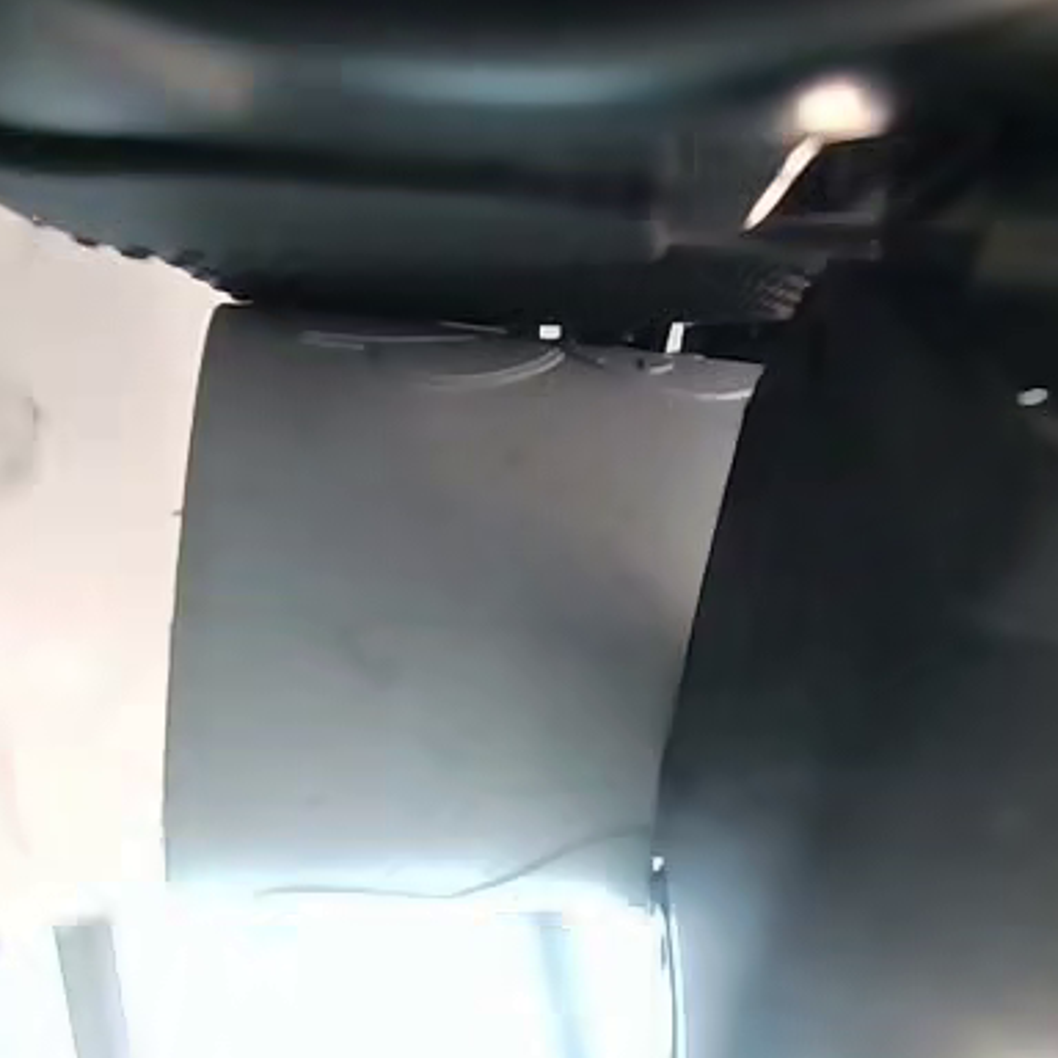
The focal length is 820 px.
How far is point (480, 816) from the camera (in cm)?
7.6
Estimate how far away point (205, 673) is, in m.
0.08
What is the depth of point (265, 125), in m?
0.05
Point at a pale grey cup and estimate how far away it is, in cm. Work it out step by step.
Pixel: (420, 610)
Endpoints: (422, 896), (482, 340)
Apparent size = sqrt((482 - 422)**2 + (896 - 340)**2) = 559 px
Actual size ~ 5.2 cm
Distance = focal length * actual size / apparent size = 820 * 5.2 / 559 = 7.6 cm
